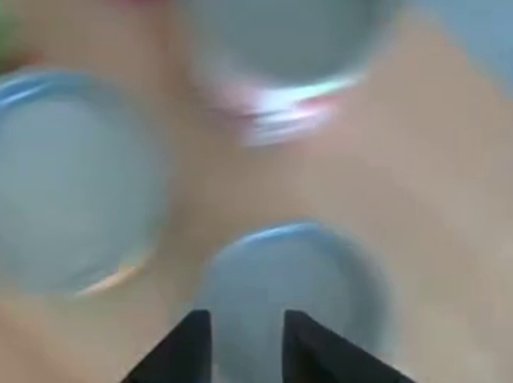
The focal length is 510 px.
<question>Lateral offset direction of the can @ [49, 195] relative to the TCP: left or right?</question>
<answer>From what I can see, left.</answer>
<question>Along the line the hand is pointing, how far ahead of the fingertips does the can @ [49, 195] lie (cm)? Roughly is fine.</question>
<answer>About 4 cm.</answer>
